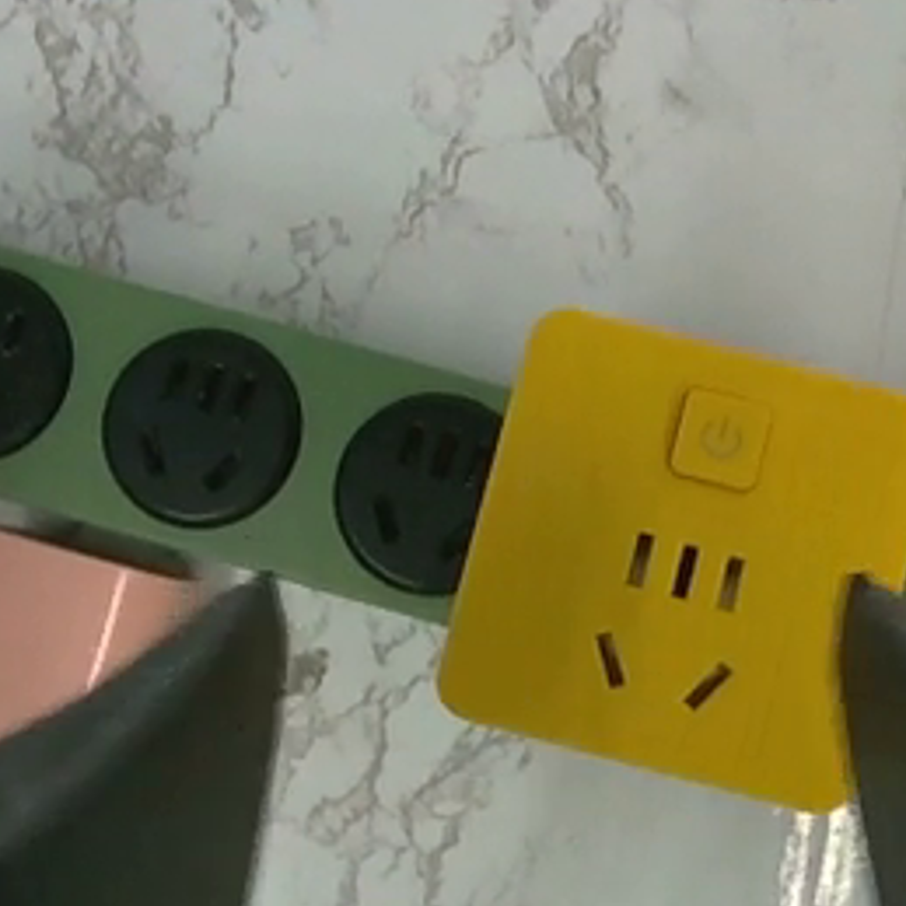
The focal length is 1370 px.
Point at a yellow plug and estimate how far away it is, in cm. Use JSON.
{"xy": [687, 501], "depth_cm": 19.0}
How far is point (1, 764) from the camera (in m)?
0.096
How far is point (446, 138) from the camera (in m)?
0.289
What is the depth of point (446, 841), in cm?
27.3
